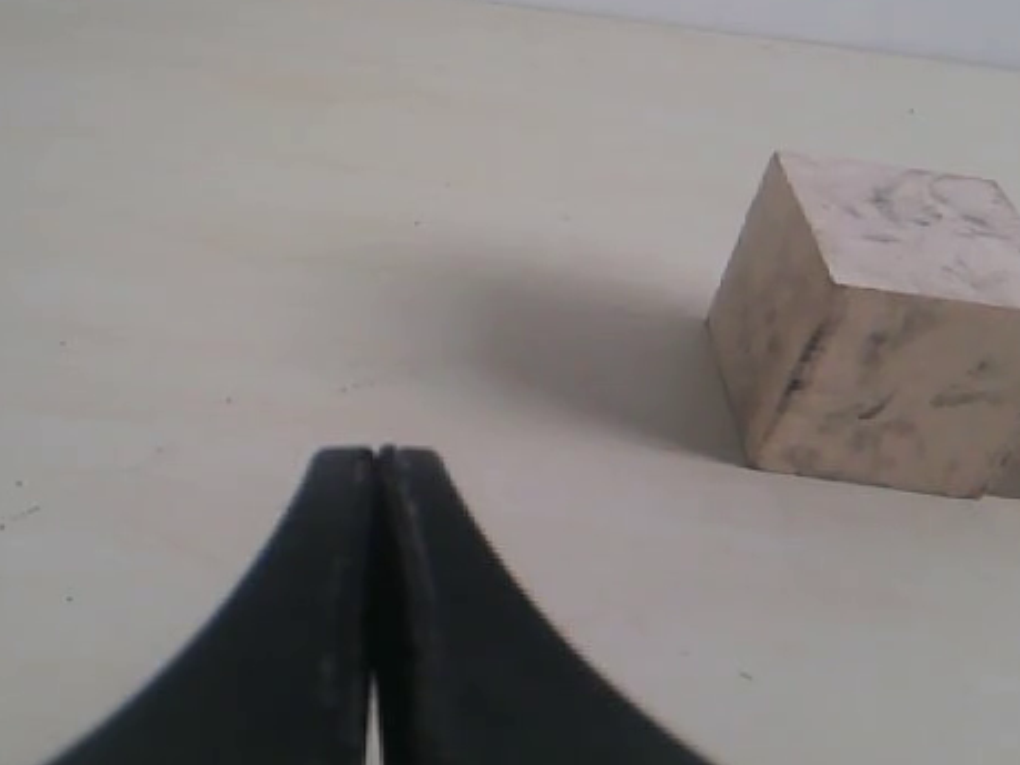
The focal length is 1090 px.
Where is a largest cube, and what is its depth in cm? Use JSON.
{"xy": [894, 320], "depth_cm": 31.8}
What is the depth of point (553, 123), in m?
0.550
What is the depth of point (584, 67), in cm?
60.8
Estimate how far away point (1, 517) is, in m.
0.321
